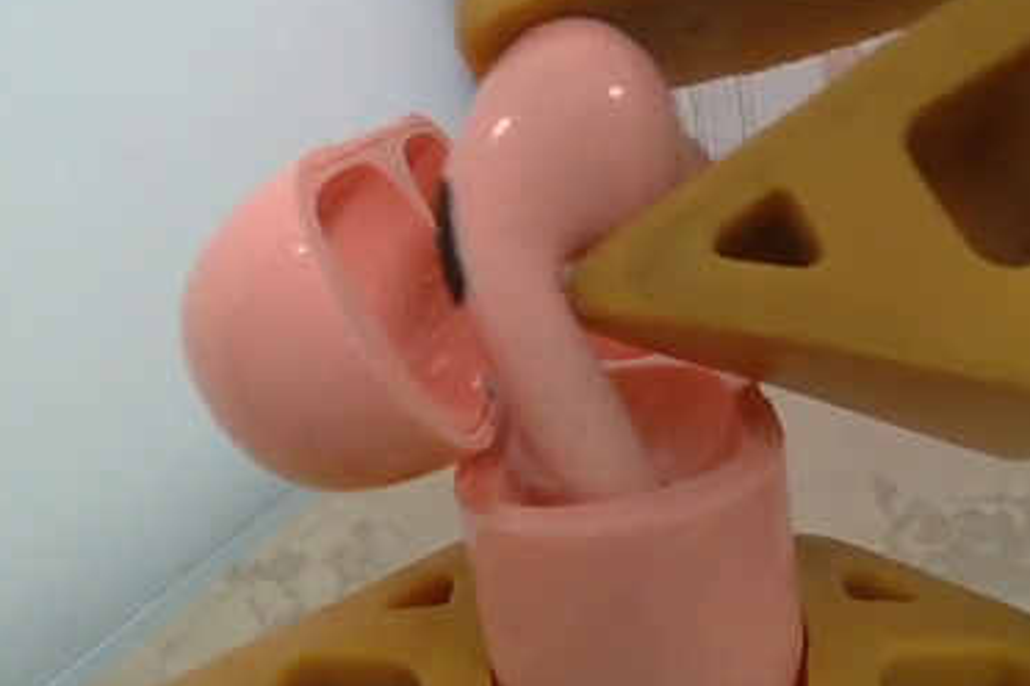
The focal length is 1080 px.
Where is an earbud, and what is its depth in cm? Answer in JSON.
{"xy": [571, 142], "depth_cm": 6.5}
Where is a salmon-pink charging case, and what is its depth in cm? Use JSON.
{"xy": [638, 612], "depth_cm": 6.5}
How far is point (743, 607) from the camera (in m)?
0.068
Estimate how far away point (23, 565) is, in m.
0.595
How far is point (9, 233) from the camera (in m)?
0.575
